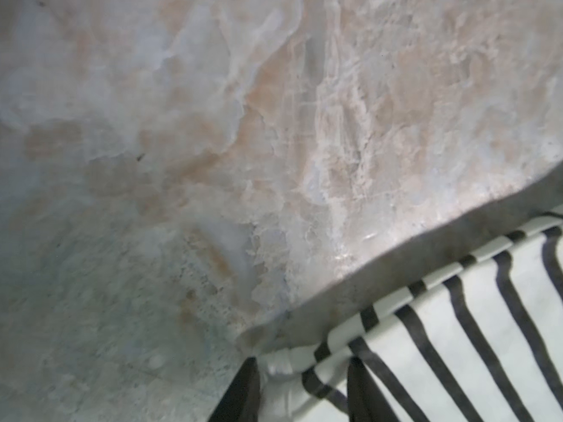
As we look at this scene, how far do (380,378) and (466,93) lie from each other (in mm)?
102

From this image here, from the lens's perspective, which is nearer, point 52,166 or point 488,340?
point 52,166

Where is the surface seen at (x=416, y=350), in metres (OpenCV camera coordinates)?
(0.053, 0.051, 0.109)

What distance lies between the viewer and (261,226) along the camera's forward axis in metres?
0.097

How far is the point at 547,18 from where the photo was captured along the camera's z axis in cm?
8.7

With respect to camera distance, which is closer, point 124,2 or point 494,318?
point 124,2

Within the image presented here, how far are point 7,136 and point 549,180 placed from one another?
0.584 feet

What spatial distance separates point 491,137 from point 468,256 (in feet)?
0.135

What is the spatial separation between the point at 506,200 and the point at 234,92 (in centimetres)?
10.3

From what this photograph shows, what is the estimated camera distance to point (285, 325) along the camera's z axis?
106 millimetres

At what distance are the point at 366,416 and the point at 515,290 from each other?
8.0cm

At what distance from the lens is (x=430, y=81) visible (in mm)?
90

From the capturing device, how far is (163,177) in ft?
0.303

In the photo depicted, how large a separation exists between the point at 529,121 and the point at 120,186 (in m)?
0.139

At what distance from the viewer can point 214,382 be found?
0.110 m

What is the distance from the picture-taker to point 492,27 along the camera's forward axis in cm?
8.7

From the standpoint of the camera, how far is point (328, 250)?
0.101m

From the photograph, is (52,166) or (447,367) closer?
(52,166)

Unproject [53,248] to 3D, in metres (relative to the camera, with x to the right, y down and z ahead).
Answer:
(-0.070, 0.011, 0.095)

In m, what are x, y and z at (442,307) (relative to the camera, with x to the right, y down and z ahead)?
(0.060, 0.033, 0.103)

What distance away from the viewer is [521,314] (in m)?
0.109
